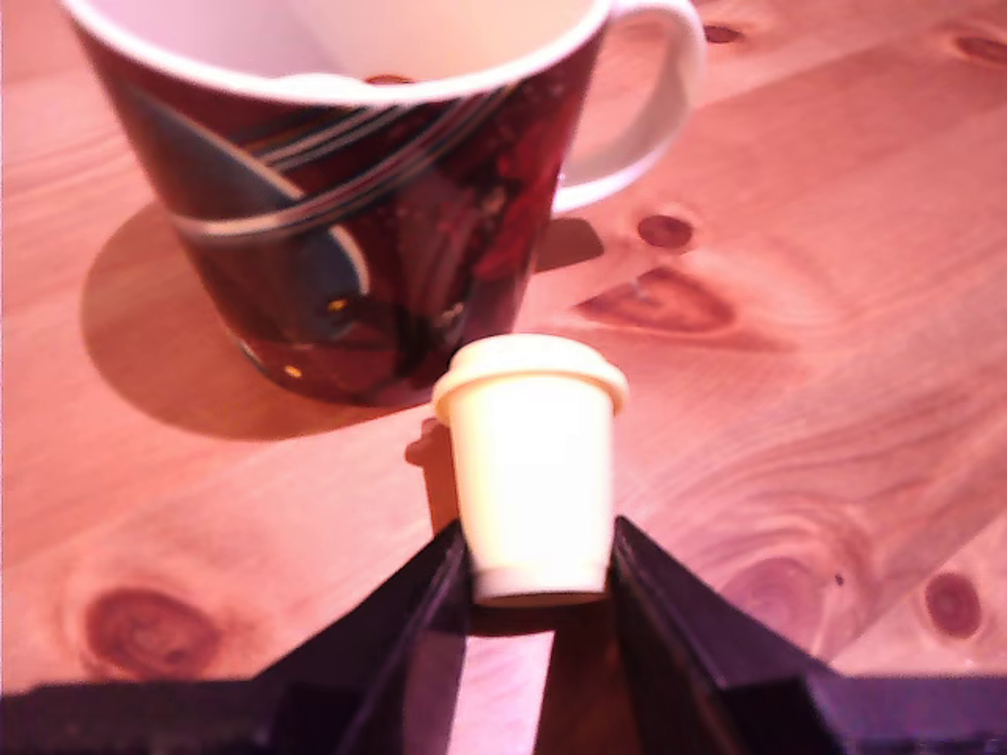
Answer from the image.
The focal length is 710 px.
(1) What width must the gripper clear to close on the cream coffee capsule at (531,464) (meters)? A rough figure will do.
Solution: 0.03 meters or so.
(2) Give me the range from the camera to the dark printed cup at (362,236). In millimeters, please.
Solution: The camera is 105 millimeters from the dark printed cup at (362,236).
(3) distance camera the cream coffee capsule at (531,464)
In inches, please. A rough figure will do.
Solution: The camera is 5 inches from the cream coffee capsule at (531,464).
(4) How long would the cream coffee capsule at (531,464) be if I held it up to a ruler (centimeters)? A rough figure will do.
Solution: It's about 4 centimeters long.
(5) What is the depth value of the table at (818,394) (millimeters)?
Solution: 166 millimeters.
